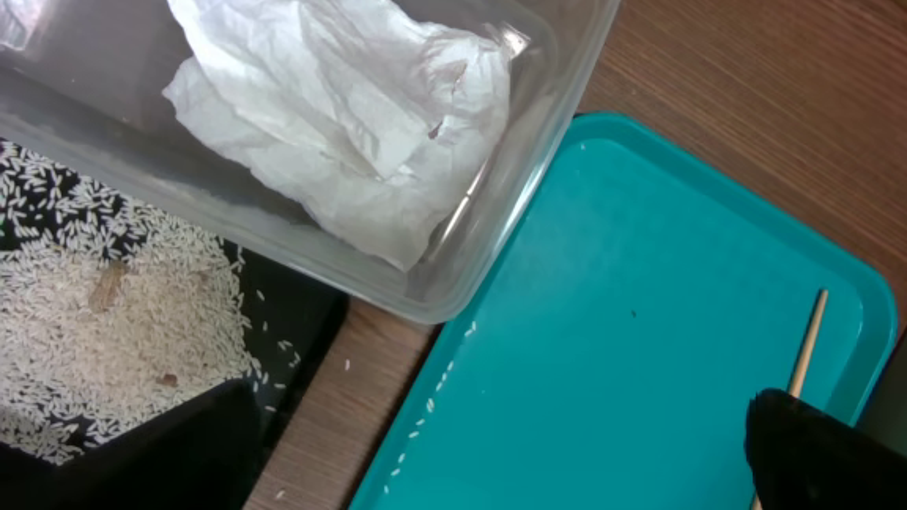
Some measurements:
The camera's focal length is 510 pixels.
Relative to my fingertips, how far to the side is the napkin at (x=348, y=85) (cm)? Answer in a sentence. I'd say 7.6 centimeters to the left.
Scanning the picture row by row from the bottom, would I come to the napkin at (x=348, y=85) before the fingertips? No.
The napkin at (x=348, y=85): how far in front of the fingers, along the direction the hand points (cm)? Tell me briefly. About 18.4 centimeters along the axis.
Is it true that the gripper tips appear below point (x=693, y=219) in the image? Yes.
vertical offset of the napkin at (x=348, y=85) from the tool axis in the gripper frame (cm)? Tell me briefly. Estimate: 2.5 centimeters up.
